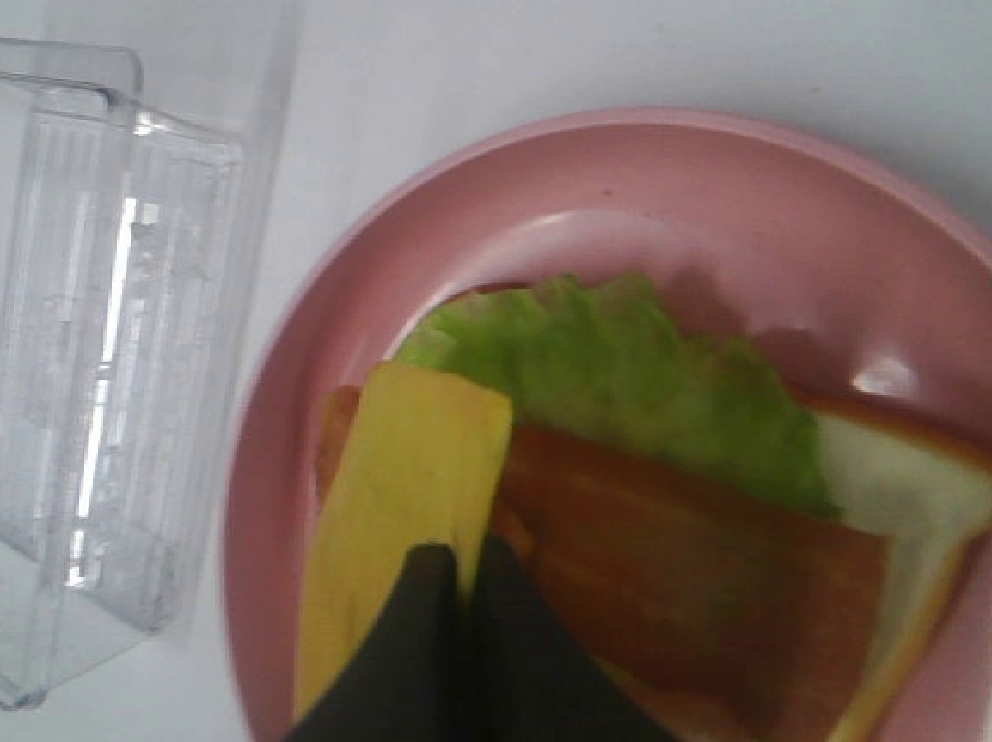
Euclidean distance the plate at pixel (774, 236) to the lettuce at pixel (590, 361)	45 millimeters
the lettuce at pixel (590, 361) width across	31 millimeters
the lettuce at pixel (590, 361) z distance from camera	181 millimeters
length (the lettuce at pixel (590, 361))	82 millimeters
